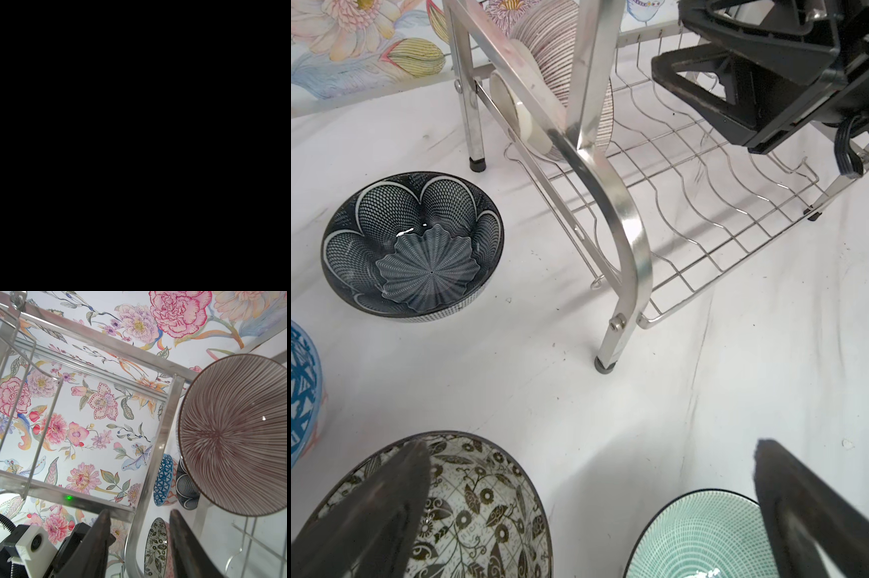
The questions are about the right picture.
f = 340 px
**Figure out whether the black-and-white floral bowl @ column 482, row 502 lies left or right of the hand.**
left

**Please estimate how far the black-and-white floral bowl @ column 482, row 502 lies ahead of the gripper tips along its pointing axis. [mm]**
approximately 61 millimeters

